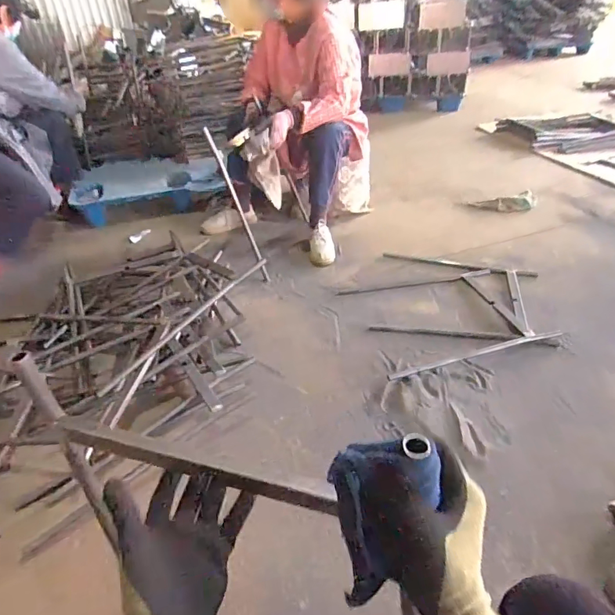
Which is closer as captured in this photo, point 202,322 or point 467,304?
point 202,322

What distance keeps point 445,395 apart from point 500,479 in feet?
0.835

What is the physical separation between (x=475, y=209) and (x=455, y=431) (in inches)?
58.22

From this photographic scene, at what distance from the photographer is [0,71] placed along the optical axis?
185.1 centimetres

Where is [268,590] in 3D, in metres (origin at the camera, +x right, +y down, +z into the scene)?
(-0.073, 0.540, 0.848)

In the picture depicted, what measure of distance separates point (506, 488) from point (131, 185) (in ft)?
7.198

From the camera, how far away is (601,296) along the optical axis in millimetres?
1549

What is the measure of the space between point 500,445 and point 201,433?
78.3 centimetres

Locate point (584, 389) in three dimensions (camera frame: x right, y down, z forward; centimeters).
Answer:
(75.7, 22.3, 121.7)

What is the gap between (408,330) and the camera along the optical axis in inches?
59.34

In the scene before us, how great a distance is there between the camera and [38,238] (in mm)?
1892

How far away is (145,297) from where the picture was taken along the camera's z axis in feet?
5.107

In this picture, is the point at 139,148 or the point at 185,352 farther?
the point at 139,148

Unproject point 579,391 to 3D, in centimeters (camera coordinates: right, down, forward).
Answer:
(74.4, 22.9, 121.6)

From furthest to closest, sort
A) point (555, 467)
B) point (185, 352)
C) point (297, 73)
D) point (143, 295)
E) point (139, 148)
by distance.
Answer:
point (139, 148) > point (297, 73) > point (143, 295) > point (185, 352) > point (555, 467)

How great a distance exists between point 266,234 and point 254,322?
0.641 meters

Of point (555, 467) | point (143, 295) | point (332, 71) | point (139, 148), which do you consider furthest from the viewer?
point (139, 148)

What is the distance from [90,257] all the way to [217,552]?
1795 millimetres

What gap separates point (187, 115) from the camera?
259.4cm

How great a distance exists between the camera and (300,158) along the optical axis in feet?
6.876

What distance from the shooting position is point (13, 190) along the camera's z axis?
183.3cm

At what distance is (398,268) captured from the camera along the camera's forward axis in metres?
1.769

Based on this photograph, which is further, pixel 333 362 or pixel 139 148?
pixel 139 148
